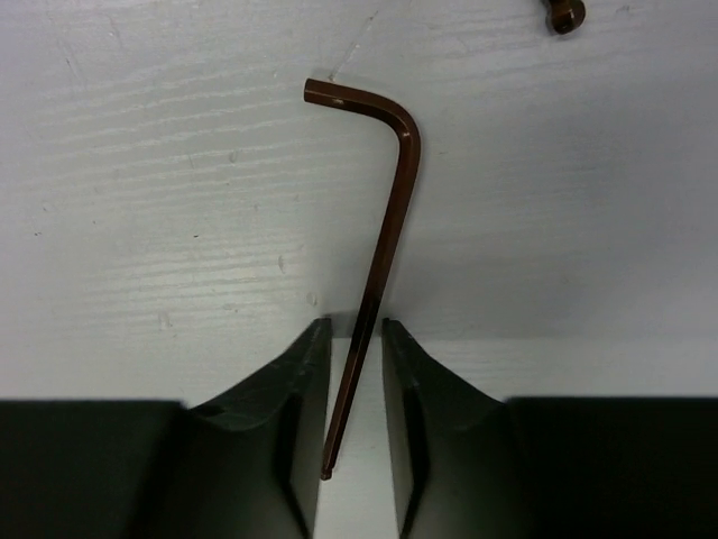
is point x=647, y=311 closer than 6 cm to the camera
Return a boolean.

false

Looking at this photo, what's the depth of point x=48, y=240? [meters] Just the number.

0.139

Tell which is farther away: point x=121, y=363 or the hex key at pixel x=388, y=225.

point x=121, y=363

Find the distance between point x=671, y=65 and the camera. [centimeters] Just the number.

11.1

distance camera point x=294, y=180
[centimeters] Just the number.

12.8

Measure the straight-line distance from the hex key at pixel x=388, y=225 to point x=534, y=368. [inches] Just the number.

2.9

